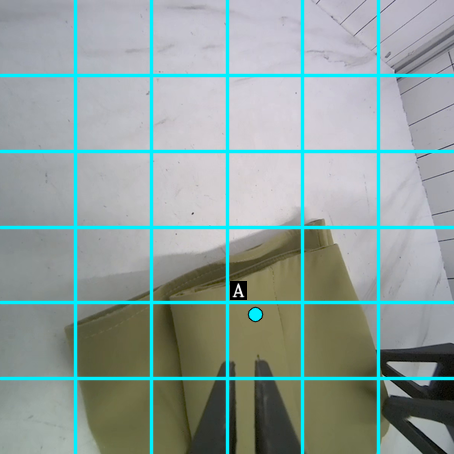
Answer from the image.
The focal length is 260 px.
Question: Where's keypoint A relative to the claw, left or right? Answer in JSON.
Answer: {"estimate": "right"}

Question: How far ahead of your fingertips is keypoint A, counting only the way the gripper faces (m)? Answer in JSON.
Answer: {"estimate_m": 0.077}

